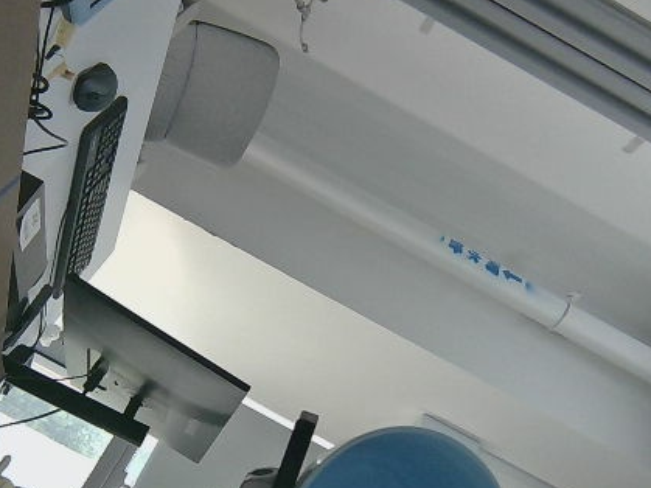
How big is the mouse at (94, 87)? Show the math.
True span ≈ 6.2 cm
Opposite edges: (85, 70), (104, 107)
Span in the image = √((104 − 85)² + (107 − 70)²) = 42 px
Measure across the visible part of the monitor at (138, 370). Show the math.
True span ≈ 31.2 cm
Opposite edges: (64, 323), (224, 425)
Span in the image = √((224 − 64)² + (425 − 323)²) = 190 px
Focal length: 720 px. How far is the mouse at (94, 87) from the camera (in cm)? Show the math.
Distance = focal length × true span / span in the image = 720 × 6.2 / 42 = 106.3 cm
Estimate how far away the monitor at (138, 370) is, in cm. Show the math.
Distance = focal length × true span / span in the image = 720 × 31.2 / 190 = 118.2 cm
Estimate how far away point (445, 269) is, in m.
2.607
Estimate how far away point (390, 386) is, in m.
2.656
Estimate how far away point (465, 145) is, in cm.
265.6
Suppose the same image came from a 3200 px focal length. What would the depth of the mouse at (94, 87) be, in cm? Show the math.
Distance = focal length × true span / span in the image = 3200 × 6.2 / 42 = 472.4 cm
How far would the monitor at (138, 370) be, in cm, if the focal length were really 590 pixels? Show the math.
Distance = focal length × true span / span in the image = 590 × 31.2 / 190 = 96.9 cm
